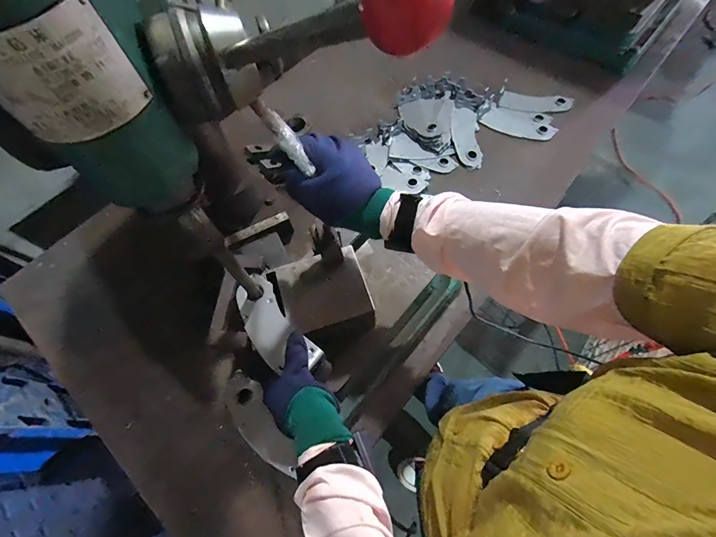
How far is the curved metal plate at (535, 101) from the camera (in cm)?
87.8
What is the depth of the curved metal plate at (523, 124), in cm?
85.2
